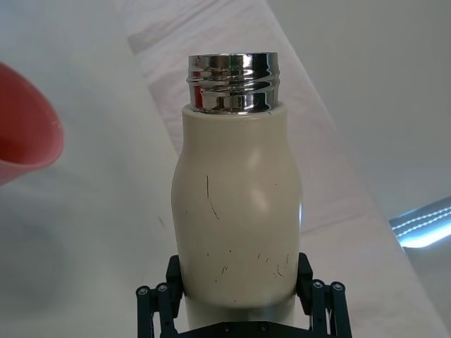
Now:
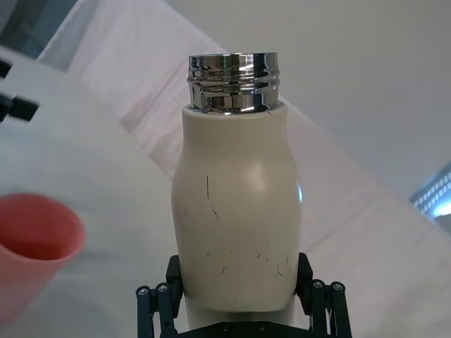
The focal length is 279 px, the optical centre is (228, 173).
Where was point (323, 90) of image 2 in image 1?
[348, 88]
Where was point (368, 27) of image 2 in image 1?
[419, 39]
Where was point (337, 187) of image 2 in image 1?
[330, 189]
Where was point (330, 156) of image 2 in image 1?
[335, 156]
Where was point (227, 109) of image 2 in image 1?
moved
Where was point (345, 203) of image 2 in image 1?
[332, 207]
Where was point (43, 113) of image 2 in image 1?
out of view
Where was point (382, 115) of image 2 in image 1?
[394, 134]
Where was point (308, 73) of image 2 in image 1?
[341, 64]
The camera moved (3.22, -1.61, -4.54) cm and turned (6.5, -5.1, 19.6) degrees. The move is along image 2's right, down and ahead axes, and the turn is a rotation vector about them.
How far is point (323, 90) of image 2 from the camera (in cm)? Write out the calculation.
In image 1: (348, 88)
Lens distortion: small
With the camera's turn undone = (348, 88) rotated by (-6.5, 5.1, -19.6) degrees = (342, 79)
Parallax in x = 342 - 323 = 19 px
Pixels from centre = 342 - 228 = 114 px
Depth = (focal length × move right - pixels from centre × move ahead) / parallax = (279 × 3.22 - 114 × (-4.54)) / 19 = (898.38 - (-517.56)) / 19 = 1415.94 / 19 = 74.5 cm
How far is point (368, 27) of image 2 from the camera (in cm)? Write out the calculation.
In image 1: (419, 39)
Lens distortion: small
With the camera's turn undone = (419, 39) rotated by (-6.5, 5.1, -19.6) degrees = (392, 10)
Parallax in x = 392 - 368 = 24 px
Pixels from centre = 392 - 228 = 164 px
Depth = (focal length × move right - pixels from centre × move ahead) / parallax = (279 × 3.22 - 164 × (-4.54)) / 24 = (898.38 - (-744.56)) / 24 = 1642.94 / 24 = 68.5 cm
